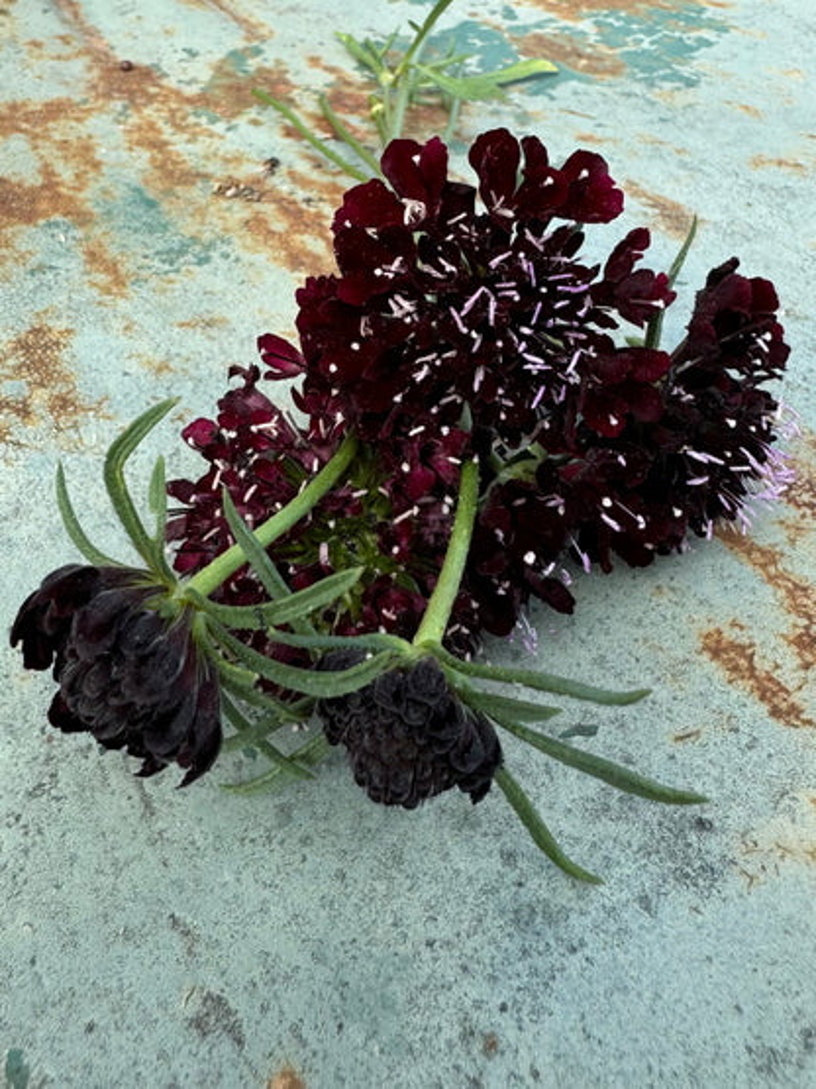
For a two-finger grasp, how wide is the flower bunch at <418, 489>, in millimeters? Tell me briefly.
The physical width of the flower bunch at <418, 489> comes out to 122 mm.
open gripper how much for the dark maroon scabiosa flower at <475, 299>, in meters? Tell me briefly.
Measured across, the dark maroon scabiosa flower at <475, 299> comes to 0.050 m.
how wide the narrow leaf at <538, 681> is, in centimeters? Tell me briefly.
In reality, the narrow leaf at <538, 681> is 0.3 cm wide.
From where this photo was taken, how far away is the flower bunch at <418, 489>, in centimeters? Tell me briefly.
The distance from the camera to the flower bunch at <418, 489> is 27.4 cm.
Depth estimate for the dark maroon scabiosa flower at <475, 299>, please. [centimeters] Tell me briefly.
The camera is separated from the dark maroon scabiosa flower at <475, 299> by 26.7 cm.
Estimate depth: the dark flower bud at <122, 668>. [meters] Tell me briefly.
The dark flower bud at <122, 668> has a depth from the camera of 0.233 m.
